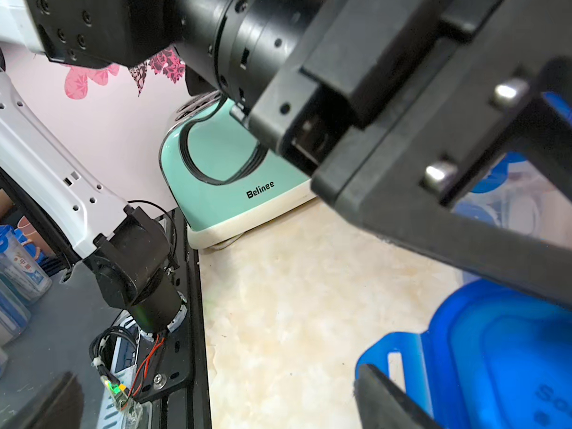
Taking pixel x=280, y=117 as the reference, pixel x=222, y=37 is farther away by 4 centimeters.
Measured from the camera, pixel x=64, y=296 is 54 centimeters away.
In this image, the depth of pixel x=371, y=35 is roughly 8 centimeters.
